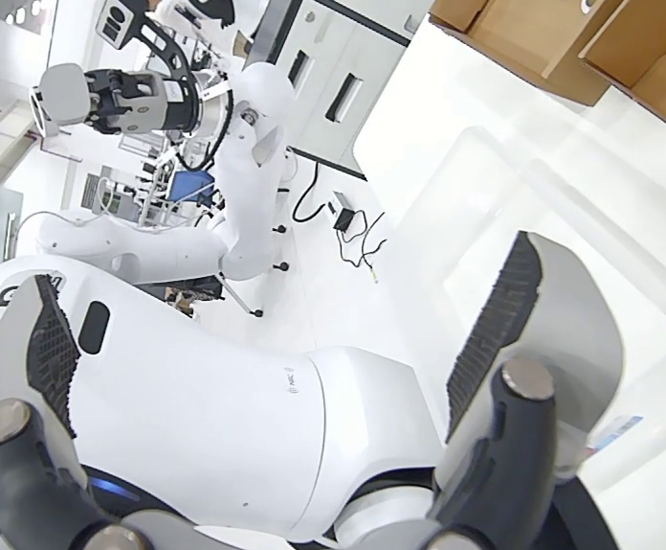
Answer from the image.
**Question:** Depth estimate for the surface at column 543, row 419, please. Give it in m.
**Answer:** 0.073 metres

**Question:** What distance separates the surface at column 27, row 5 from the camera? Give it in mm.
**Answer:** 5019 millimetres

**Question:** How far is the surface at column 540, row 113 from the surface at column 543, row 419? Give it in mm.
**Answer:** 528 millimetres

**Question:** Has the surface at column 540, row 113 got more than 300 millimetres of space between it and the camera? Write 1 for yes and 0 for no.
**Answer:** 1

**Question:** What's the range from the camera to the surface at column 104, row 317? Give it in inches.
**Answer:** 17.7 inches

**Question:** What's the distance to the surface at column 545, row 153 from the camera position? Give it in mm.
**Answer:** 502 millimetres

